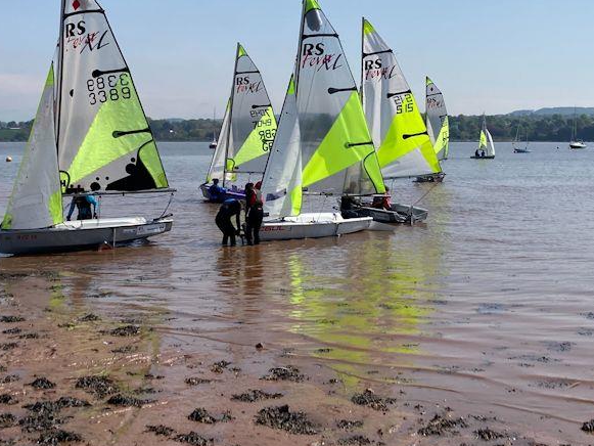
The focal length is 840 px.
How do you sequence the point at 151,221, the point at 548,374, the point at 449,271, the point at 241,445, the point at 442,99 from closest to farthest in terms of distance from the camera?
the point at 241,445 → the point at 548,374 → the point at 449,271 → the point at 151,221 → the point at 442,99

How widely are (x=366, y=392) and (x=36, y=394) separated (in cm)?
319

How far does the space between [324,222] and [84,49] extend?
280 inches

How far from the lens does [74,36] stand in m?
18.4

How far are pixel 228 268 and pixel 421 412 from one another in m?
9.69

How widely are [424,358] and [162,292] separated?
19.1 ft

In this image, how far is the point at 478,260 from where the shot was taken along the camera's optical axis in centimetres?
1846

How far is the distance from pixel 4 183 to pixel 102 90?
107 feet

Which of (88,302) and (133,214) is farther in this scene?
(133,214)

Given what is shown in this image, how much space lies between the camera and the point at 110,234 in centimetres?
1901

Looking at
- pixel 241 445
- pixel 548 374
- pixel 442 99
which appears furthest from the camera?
pixel 442 99

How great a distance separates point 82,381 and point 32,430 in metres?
1.48

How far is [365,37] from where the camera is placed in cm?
2650

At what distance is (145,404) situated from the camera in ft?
25.8

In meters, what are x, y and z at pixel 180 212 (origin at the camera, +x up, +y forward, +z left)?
(0.40, 31.26, 4.30)

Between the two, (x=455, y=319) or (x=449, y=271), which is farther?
(x=449, y=271)

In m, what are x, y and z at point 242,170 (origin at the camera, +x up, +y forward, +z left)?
(2.10, 33.67, 2.16)

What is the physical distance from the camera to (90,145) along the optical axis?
18.9m

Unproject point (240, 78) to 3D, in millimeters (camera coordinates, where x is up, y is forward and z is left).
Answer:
(5707, 33295, 2214)

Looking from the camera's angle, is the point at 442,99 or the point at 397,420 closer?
the point at 397,420

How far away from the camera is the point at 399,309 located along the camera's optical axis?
42.1ft

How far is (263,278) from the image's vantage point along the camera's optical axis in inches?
623

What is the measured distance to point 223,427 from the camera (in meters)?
7.29
